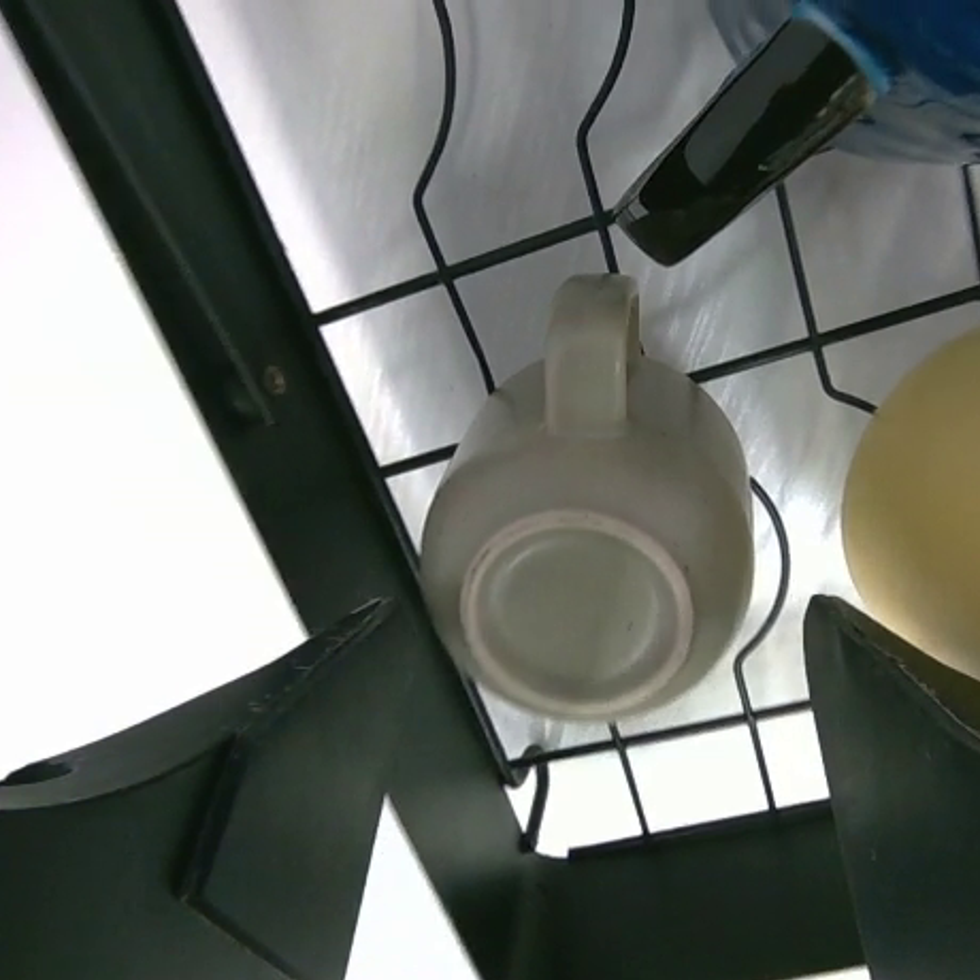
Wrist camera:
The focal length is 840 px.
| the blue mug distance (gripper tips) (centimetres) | 9.5 |
